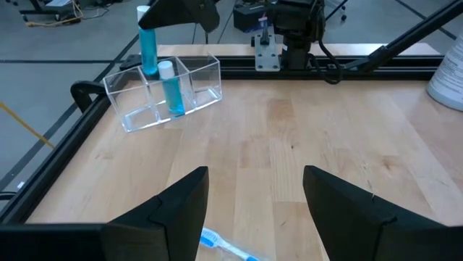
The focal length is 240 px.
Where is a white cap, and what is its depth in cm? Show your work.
Pixel: (164, 65)
Edges: (163, 61), (168, 78)
Span in pixels = sqrt((168 - 163)^2 + (78 - 61)^2) = 18 px
Physical span ≈ 2.7 cm
Distance = focal length * physical span / span in pixels = 240 * 2.7 / 18 = 36.0 cm
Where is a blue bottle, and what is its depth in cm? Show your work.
Pixel: (171, 83)
Edges: (165, 61), (178, 114)
Span in pixels = sqrt((178 - 165)^2 + (114 - 61)^2) = 55 px
Physical span ≈ 9.1 cm
Distance = focal length * physical span / span in pixels = 240 * 9.1 / 55 = 39.7 cm
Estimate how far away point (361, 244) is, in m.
0.07
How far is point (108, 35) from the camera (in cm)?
290.5
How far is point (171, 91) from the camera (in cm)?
38.1
